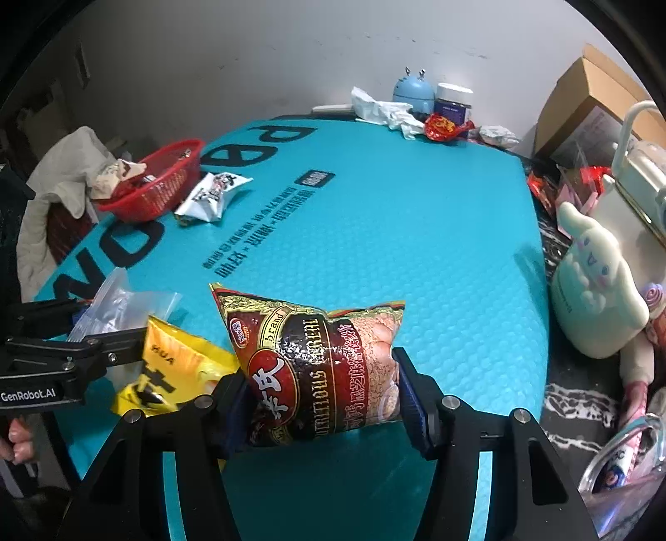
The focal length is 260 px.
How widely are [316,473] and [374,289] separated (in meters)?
0.12

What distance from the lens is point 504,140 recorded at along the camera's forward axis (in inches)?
12.44

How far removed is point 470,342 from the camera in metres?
0.14

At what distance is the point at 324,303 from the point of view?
17.4 centimetres

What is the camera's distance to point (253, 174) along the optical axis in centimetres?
31.4

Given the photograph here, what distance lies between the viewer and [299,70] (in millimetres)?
458

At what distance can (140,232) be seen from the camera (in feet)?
0.88

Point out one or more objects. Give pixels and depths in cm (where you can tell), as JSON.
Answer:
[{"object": "dark red cereal packet", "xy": [321, 362], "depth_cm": 8.1}, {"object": "blue gadget", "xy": [412, 92], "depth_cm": 34.4}, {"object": "white plush toy", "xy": [595, 287]}, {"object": "cardboard box", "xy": [591, 104]}, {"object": "red wrapper", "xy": [443, 125], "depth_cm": 32.3}, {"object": "jar", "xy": [454, 102], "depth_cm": 32.7}]

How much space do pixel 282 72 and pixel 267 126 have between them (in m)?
0.20

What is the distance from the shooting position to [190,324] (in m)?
0.17

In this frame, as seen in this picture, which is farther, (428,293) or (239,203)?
(239,203)

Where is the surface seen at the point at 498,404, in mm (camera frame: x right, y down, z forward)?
(97, 68, 111)

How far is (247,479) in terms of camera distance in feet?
0.34

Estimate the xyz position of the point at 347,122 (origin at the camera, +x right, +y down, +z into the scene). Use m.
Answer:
(0.038, -0.316, 0.426)

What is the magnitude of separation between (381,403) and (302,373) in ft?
0.11

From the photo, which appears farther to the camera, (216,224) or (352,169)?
(352,169)

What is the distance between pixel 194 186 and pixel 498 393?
0.40 metres

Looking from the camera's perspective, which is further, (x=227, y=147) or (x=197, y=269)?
(x=227, y=147)
